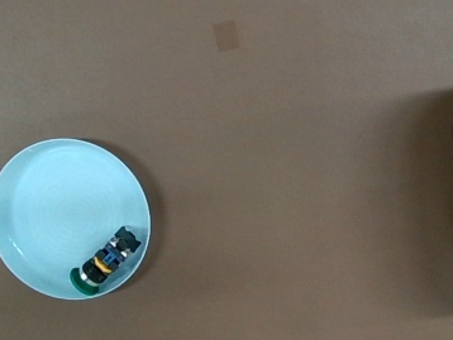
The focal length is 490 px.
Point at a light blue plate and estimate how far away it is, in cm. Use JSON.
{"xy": [63, 192], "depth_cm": 55.8}
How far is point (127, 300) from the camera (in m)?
0.573
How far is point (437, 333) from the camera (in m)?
0.559
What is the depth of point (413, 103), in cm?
52.6
